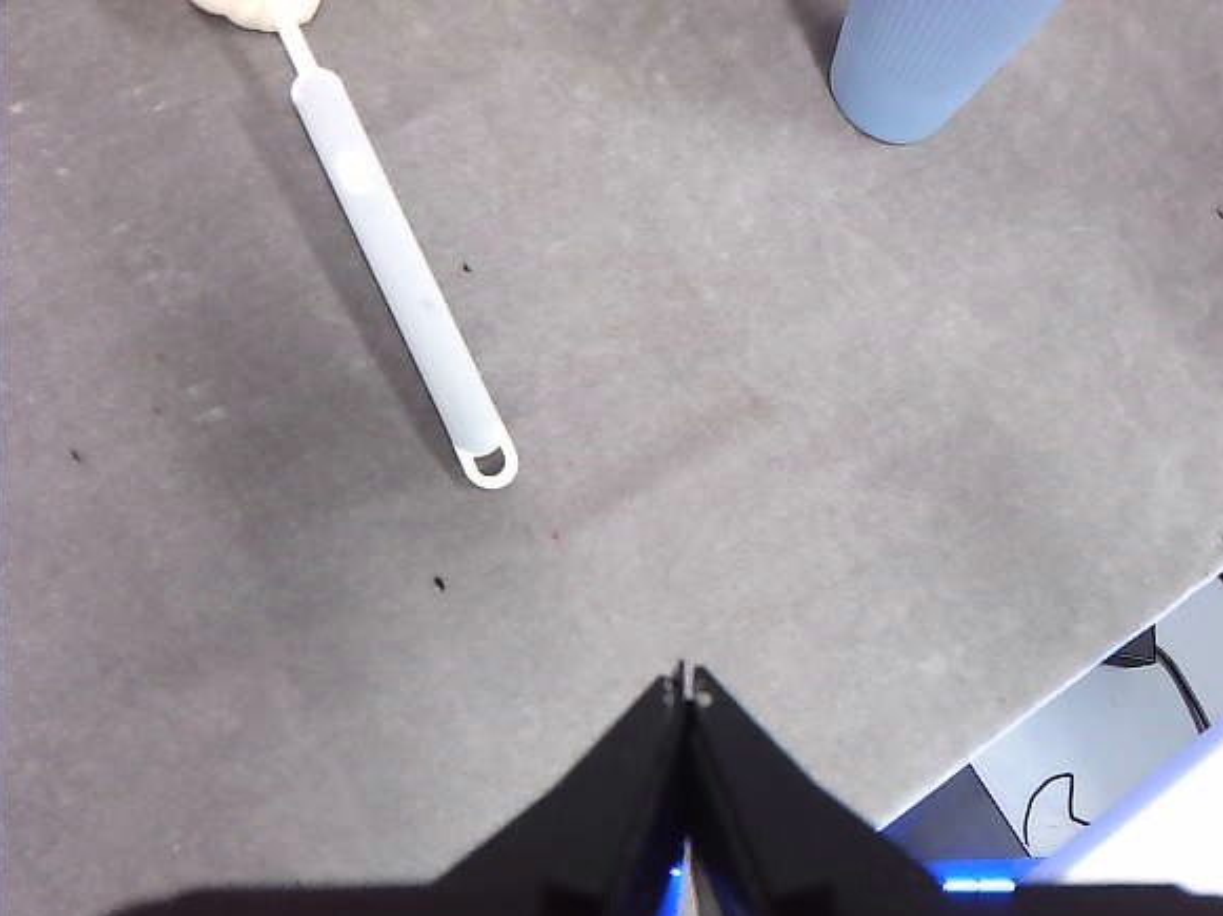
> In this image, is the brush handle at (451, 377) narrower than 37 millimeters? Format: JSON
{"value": true}
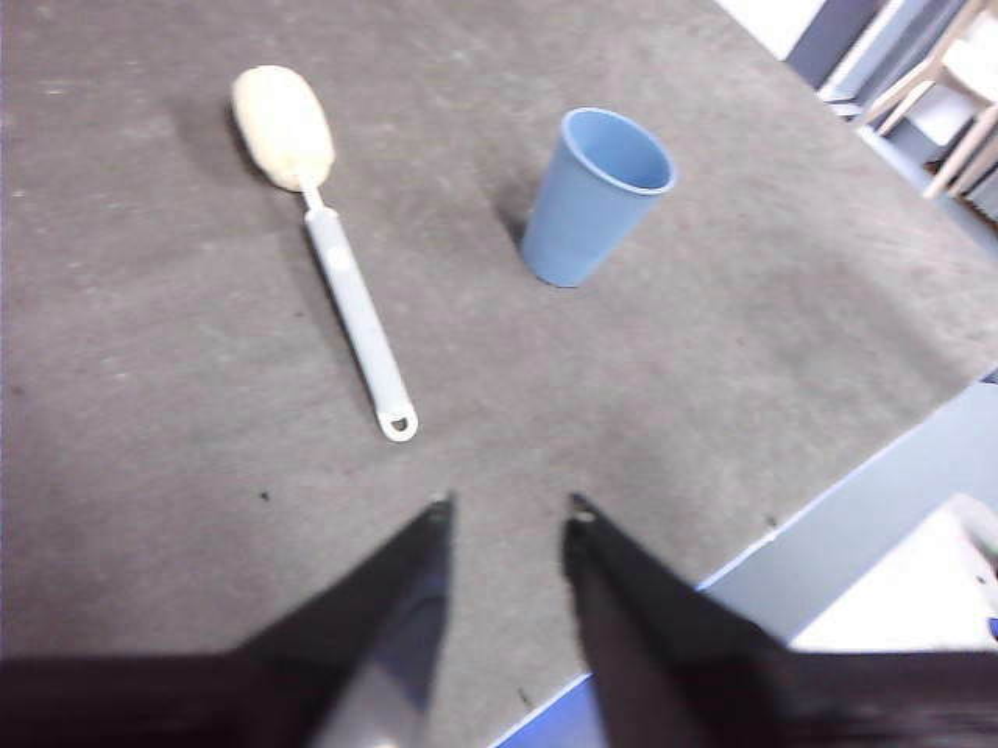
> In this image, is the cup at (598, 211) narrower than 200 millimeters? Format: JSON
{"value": true}
